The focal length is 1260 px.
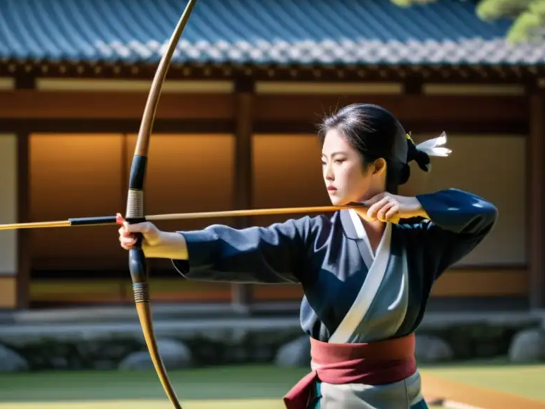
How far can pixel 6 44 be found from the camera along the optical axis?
10.9m

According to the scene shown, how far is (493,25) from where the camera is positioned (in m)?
12.5

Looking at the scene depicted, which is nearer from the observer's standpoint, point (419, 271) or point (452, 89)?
point (419, 271)

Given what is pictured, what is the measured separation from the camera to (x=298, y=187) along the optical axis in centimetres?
1620

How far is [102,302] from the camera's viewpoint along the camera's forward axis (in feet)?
40.1

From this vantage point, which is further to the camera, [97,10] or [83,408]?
[97,10]

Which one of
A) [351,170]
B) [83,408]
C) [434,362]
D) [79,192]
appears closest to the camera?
[351,170]

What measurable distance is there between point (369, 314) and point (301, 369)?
282 inches

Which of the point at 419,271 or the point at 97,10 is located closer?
the point at 419,271

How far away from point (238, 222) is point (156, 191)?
4600 millimetres

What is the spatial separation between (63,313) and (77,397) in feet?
7.55

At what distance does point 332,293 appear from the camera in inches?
133

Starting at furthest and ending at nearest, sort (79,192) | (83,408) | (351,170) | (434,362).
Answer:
(79,192), (434,362), (83,408), (351,170)

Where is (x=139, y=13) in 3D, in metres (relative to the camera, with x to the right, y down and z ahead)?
(-1.28, -1.85, 12.15)

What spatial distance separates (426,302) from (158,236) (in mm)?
803

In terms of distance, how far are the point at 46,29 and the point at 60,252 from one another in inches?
223

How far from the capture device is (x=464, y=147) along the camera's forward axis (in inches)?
486

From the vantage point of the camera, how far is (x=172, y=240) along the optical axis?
3264 millimetres

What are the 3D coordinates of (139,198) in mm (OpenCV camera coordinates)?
(-339, -15, 3200)

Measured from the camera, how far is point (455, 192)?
3459 millimetres

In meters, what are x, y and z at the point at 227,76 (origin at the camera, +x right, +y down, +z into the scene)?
(-0.41, -1.17, 11.50)

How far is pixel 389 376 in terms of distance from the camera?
3.42 metres

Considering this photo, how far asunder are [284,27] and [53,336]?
3744 mm
